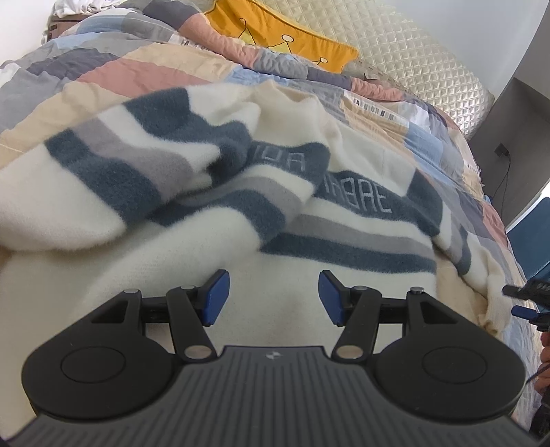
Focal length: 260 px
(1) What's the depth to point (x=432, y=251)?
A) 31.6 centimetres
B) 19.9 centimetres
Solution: A
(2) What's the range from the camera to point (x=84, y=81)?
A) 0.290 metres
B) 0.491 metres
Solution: A
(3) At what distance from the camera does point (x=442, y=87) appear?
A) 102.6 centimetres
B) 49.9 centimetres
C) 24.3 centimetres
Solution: A
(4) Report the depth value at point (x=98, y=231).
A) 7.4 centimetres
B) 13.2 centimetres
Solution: B
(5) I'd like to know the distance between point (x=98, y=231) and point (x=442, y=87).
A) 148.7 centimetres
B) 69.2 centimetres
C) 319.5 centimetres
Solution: A
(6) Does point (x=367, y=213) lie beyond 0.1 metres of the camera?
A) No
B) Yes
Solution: B
